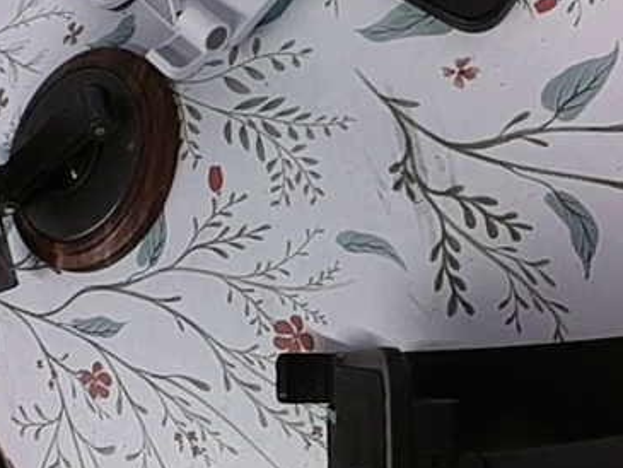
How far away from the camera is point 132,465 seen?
0.682 feet

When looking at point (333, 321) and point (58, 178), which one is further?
point (58, 178)

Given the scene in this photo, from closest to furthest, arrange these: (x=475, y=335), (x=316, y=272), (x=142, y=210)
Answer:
(x=475, y=335) < (x=316, y=272) < (x=142, y=210)

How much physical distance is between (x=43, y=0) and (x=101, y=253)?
14.2 centimetres

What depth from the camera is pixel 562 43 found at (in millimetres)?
167

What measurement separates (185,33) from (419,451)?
0.16 meters

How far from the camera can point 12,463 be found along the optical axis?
232mm

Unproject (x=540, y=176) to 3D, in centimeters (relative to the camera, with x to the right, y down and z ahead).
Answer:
(6.9, -1.7, 16.6)

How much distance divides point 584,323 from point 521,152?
0.06 meters

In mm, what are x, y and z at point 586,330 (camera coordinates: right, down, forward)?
(80, 29, 156)

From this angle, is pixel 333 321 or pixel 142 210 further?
pixel 142 210

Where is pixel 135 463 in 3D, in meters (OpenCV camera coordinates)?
(-0.069, 0.088, 0.207)

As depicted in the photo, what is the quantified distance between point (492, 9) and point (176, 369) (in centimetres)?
16.5

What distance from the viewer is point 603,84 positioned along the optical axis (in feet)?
0.53

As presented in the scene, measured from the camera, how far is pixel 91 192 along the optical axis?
0.21 meters

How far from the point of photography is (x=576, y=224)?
161 mm

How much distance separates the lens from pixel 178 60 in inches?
7.34

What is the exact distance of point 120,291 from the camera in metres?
0.22

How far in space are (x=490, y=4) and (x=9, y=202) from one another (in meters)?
0.20

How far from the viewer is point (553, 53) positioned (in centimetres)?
16.8

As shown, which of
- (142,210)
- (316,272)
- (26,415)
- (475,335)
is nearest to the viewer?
(475,335)

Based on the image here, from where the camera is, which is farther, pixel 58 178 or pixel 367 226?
pixel 58 178

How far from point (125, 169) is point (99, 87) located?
33 mm
